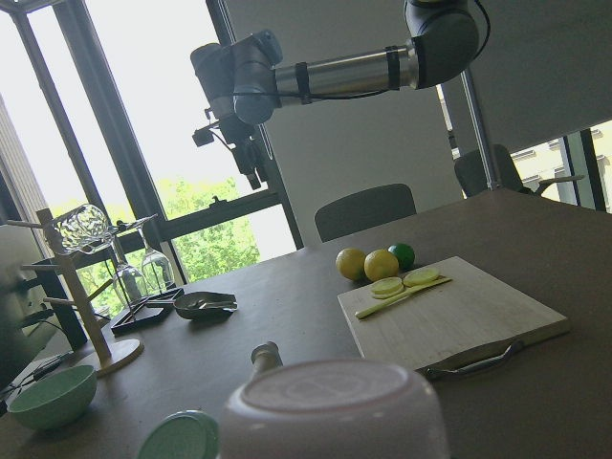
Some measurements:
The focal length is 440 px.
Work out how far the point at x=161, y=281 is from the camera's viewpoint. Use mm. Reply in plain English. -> In this image, the depth of the point at x=161, y=281 is roughly 1284 millimeters.
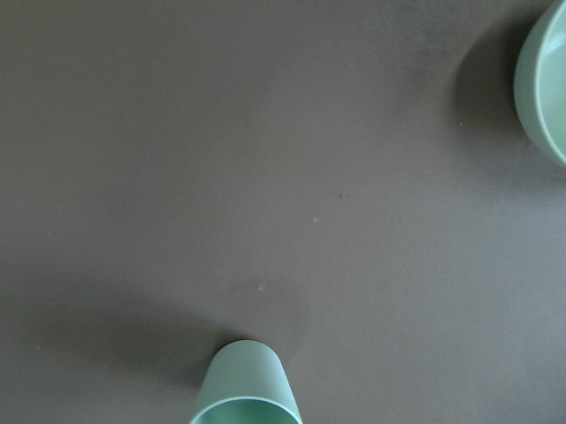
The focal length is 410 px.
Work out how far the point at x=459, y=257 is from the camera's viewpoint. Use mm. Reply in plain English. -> In this image, the depth of the point at x=459, y=257 is roughly 323 millimeters.
